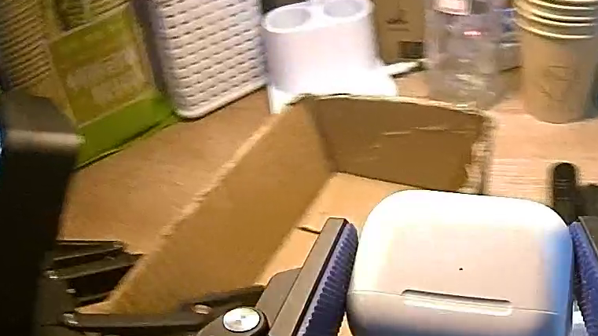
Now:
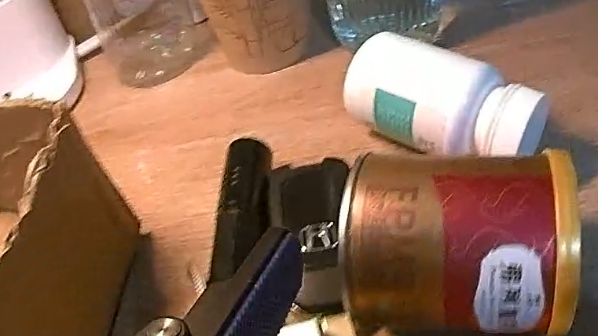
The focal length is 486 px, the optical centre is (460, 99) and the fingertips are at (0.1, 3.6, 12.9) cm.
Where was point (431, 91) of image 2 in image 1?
out of view
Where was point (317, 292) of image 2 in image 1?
out of view
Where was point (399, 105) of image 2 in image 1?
out of view
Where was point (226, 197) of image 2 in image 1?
[558, 196]
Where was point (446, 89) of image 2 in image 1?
out of view
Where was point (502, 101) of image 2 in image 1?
out of view
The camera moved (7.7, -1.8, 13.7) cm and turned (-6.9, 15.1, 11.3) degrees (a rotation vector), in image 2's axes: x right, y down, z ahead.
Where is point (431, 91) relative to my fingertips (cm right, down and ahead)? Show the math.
In image 1: out of view, so can't triangulate
Estimated depth ≈ 17.8 cm
Right of the camera = (x − centre x) × depth / focal length = (431 − 460) × 17.8 / 486 = -1.1 cm
Down from the camera = (y − centre y) × depth / focal length = (91 − 99) × 17.8 / 486 = -0.3 cm
From the fingertips = (right, down, depth) − fingertips = (-1.1, -0.3, 17.8) − (0.1, 3.6, 12.9) = (-1.2, -3.9, 4.9) cm
Between the fingers? no
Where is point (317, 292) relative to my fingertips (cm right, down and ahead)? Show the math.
In image 1: out of view, so can't triangulate
Estimated depth ≈ 13.9 cm
Right of the camera ≈ -4.5 cm
Down from the camera ≈ 6.1 cm
From the fingertips = (right, down, depth) − fingertips = (-4.5, 6.1, 13.9) − (0.1, 3.6, 12.9) = (-4.6, 2.5, 1.0) cm
Between the fingers? no
